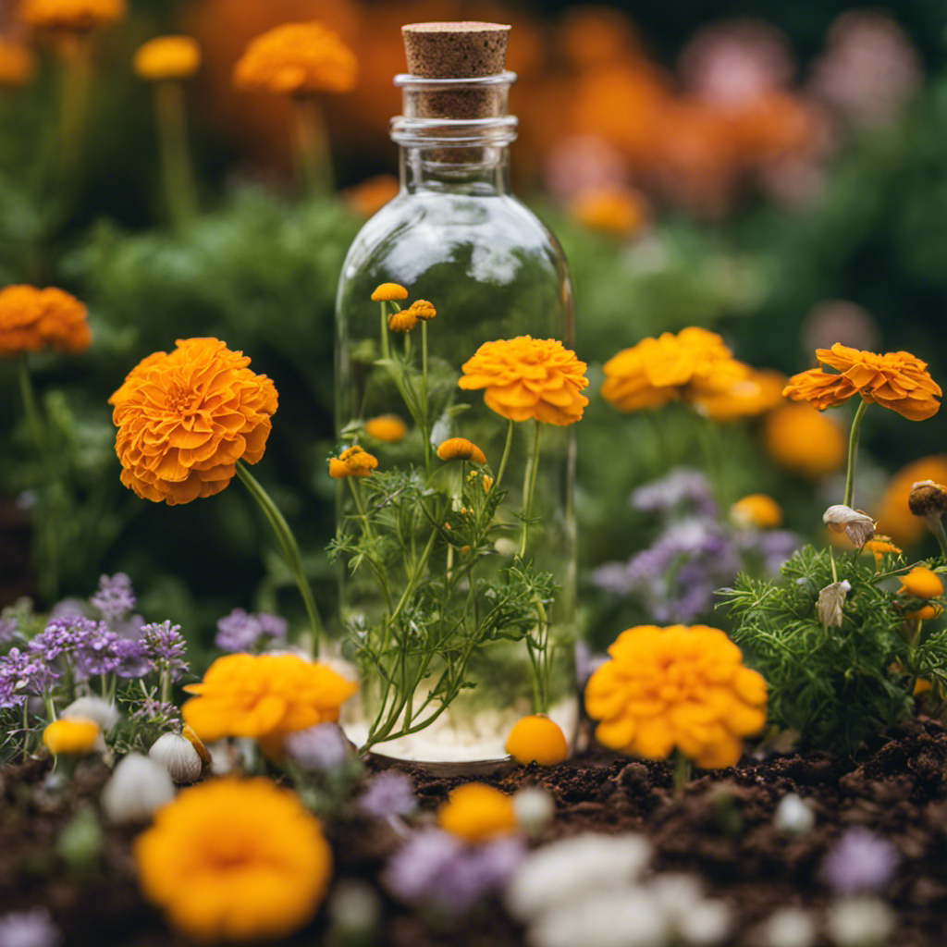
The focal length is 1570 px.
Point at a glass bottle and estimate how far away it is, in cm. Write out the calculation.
Position in the image: (473, 308)
Edges: (449, 24), (456, 756)
Size in pixels = sqrt((456 - 449)**2 + (756 - 24)**2) = 732 px
Physical size ~ 22.5 cm
Depth = focal length * physical size / size in pixels = 1570 * 22.5 / 732 = 48.3 cm
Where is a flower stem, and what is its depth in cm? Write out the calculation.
Position in the image: (287, 549)
Edges: (239, 461), (317, 654)
Size in pixels = sqrt((317 - 239)**2 + (654 - 461)**2) = 208 px
Physical size ~ 5.9 cm
Depth = focal length * physical size / size in pixels = 1570 * 5.9 / 208 = 44.5 cm
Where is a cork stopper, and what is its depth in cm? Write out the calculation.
Position in the image: (457, 65)
Edges: (426, 23), (489, 117)
Size in pixels = sqrt((489 - 426)**2 + (117 - 23)**2) = 113 px
Physical size ~ 3.3 cm
Depth = focal length * physical size / size in pixels = 1570 * 3.3 / 113 = 45.8 cm
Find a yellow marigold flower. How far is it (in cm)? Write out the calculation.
Position in the image: (234, 861)
Edges: (135, 857), (330, 865)
Size in pixels = sqrt((330 - 135)**2 + (865 - 857)**2) = 195 px
Physical size ~ 4.1 cm
Depth = focal length * physical size / size in pixels = 1570 * 4.1 / 195 = 33.0 cm
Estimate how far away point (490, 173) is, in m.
0.487
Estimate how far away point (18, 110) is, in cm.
66.3
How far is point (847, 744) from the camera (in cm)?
42.7
